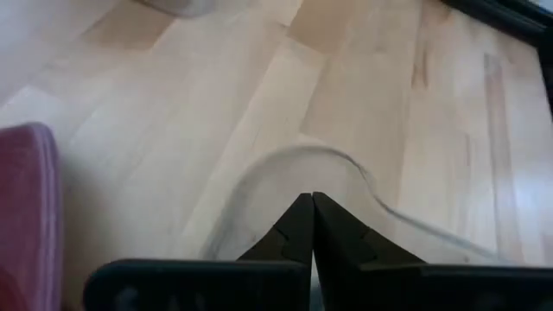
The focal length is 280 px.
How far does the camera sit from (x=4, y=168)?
0.479 feet

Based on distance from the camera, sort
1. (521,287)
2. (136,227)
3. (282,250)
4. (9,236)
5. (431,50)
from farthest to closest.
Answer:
(431,50)
(136,227)
(9,236)
(282,250)
(521,287)

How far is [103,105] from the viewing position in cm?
20.4

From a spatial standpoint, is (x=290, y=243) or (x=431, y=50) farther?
(x=431, y=50)

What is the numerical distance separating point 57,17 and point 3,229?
0.599ft

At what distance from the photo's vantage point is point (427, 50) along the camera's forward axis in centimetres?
35.7

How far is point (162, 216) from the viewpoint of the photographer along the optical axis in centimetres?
18.1

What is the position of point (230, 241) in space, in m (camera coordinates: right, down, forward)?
(-0.032, 0.055, 0.185)

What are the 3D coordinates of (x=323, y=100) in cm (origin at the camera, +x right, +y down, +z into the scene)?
(4.2, -5.5, 26.6)

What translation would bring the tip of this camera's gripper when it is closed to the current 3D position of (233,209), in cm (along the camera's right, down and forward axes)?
(-4.2, 1.7, 8.6)

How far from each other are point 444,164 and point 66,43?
0.348 metres

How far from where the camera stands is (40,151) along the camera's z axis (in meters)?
0.145

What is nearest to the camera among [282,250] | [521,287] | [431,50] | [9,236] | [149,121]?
[521,287]

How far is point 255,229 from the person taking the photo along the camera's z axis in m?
0.193

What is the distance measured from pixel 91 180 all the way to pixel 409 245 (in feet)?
0.773

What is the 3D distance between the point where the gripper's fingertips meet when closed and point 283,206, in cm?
9.9

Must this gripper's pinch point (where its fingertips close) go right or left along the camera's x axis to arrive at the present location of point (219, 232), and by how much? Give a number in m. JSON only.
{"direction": "left", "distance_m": 0.050}

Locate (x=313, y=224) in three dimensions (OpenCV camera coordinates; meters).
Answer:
(0.010, 0.019, 0.082)

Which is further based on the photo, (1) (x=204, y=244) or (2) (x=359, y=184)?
(2) (x=359, y=184)

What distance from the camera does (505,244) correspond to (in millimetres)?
248

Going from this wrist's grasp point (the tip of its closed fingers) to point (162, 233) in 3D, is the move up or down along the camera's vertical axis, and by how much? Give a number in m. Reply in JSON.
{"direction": "down", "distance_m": 0.029}

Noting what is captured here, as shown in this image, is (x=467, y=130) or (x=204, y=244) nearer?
(x=204, y=244)

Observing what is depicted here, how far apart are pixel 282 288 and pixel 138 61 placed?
9.69 inches

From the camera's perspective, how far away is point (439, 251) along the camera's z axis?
0.225 metres

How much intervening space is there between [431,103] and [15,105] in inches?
14.59

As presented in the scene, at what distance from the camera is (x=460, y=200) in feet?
0.842

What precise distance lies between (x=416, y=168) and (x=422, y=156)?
0.057 ft
